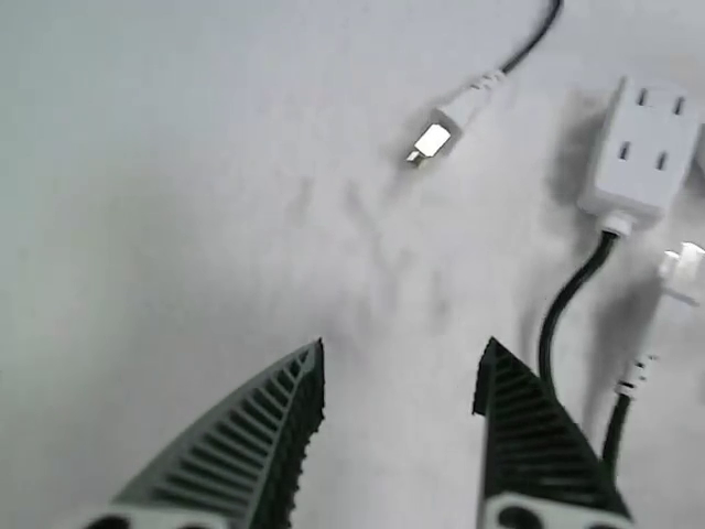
**Estimate the distance that separates the spot at pixel (220, 100) and the white two-prong plug @ (435, 137). Tell me briefly.**
Somewhere around 8.5 cm.

**Estimate the distance that separates the spot at pixel (459, 209) and the spot at pixel (234, 306). Tell me briefly.**
Somewhere around 8.4 cm.

**Estimate the distance that separates the spot at pixel (555, 153) and the spot at pixel (431, 130). Tell me briefly.**
Somewhere around 4.5 cm.

**Estimate the distance that separates the spot at pixel (391, 151) and the spot at pixel (462, 456). Tell me briefly.**
Somewhere around 10.3 cm.

**In terms of distance from the camera, does the spot at pixel (462, 456) exceed the spot at pixel (220, 100)? True or false?**
false

**What's the camera's distance to the white two-prong plug @ (435, 137)? Tell me briefly.**
Approximately 16.2 cm.

